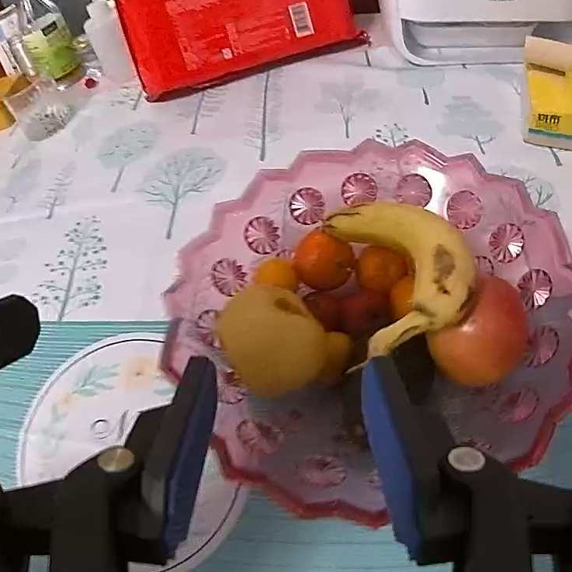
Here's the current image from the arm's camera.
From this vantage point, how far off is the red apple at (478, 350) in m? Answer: Around 0.248 metres.
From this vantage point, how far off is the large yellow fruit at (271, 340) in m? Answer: Around 0.264 metres.
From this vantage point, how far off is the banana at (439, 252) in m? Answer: Around 0.253 metres.
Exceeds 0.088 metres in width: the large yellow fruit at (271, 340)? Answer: no
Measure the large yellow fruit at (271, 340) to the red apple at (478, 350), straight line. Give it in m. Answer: Best guess: 0.118 metres.
